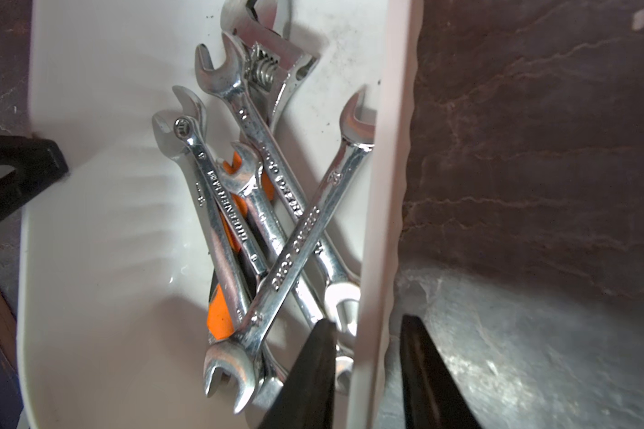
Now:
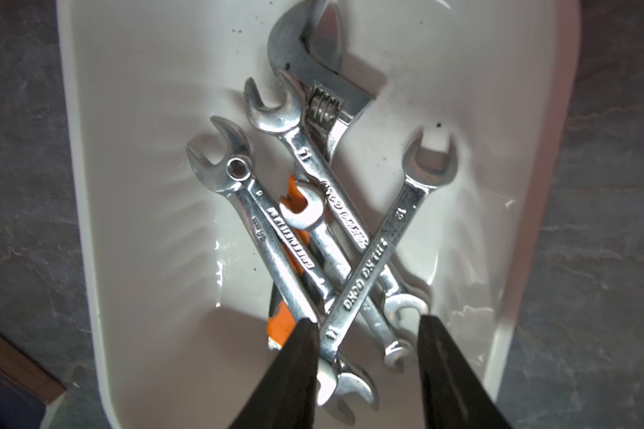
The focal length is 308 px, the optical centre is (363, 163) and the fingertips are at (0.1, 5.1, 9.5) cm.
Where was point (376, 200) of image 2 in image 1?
[320, 170]
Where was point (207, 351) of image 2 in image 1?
[150, 340]
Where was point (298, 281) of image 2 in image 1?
[234, 258]
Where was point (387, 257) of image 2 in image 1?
[320, 228]
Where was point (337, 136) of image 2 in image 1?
[281, 101]
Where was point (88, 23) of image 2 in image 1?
out of view
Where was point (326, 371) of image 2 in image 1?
[245, 369]
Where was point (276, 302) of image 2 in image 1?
[214, 286]
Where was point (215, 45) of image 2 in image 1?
[187, 29]
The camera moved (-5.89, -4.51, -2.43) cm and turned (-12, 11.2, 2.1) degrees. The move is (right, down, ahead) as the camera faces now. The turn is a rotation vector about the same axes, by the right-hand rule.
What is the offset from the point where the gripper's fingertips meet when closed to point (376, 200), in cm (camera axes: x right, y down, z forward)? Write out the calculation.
Match in image 1: (320, 170)
Lens distortion: small
Without the rotation = (320, 170) rotated by (12, -11.2, -2.1) degrees = (254, 106)
Shift in x = 254 − 376 = -122 px
Pixels from centre = 254 − 363 = -109 px
Depth = (focal length × move right − pixels from centre × move ahead) ÷ shift = (308 × (-5.89) − (-109) × (-2.43)) ÷ (-122) = (-1814.12 − 264.87) ÷ (-122) = -2078.99 ÷ (-122) = 17.0 cm
Right of the camera = (x − centre x) × depth ÷ focal length = (376 − 363) × 17.0 ÷ 308 = 0.7 cm
Down from the camera = (y − centre y) × depth ÷ focal length = (200 − 163) × 17.0 ÷ 308 = 2.0 cm
Offset = (right, down, depth) − fingertips = (0.7, 2.0, 17.0) − (0.1, 5.1, 9.5) = (0.6, -3.1, 7.5) cm
Would the fingertips close on that exact spot? no
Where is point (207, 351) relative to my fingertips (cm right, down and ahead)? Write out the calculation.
Match in image 1: (150, 340)
Lens distortion: small
Without the rotation = (150, 340) rotated by (12, -11.2, -2.1) degrees = (82, 292)
Shift in x = 82 − 207 = -125 px
Pixels from centre = 82 − 363 = -281 px
Depth = (focal length × move right − pixels from centre × move ahead) ÷ shift = (308 × (-5.89) − (-281) × (-2.43)) ÷ (-125) = (-1814.12 − 682.83) ÷ (-125) = -2496.95 ÷ (-125) = 20.0 cm
Right of the camera ≈ -10.2 cm
Down from the camera ≈ 11.5 cm
Offset = (right, down, depth) − fingertips = (-10.2, 11.5, 20.0) − (0.1, 5.1, 9.5) = (-10.3, 6.4, 10.5) cm
Would the fingertips close on that exact spot? no
